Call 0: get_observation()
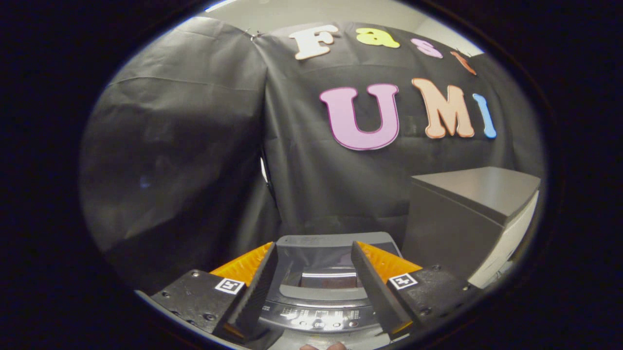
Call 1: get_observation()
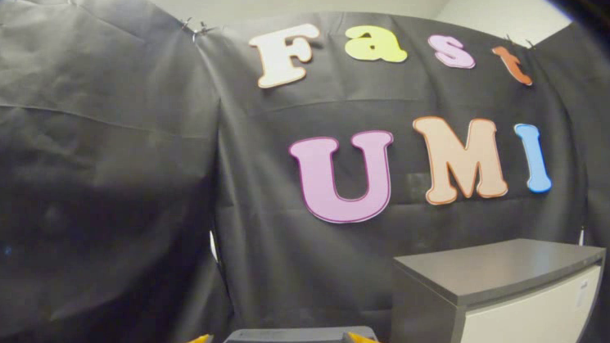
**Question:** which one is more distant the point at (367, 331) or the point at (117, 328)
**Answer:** It would be the point at (367, 331).

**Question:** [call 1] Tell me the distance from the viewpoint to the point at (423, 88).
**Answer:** 675 millimetres from the camera.

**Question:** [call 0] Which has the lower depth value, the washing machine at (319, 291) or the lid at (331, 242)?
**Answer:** Pretty sure it's the washing machine.

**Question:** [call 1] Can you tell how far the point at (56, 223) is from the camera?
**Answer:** Around 220 millimetres.

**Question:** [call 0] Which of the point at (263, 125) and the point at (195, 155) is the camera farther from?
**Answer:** Looks like the point at (263, 125).

